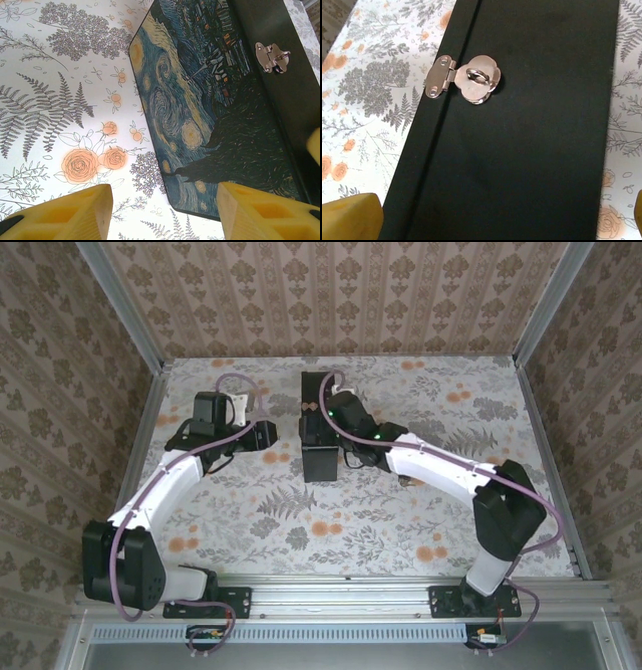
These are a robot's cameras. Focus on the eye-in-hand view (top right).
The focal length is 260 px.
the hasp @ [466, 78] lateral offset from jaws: left: 2 centimetres
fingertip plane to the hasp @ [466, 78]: 4 centimetres
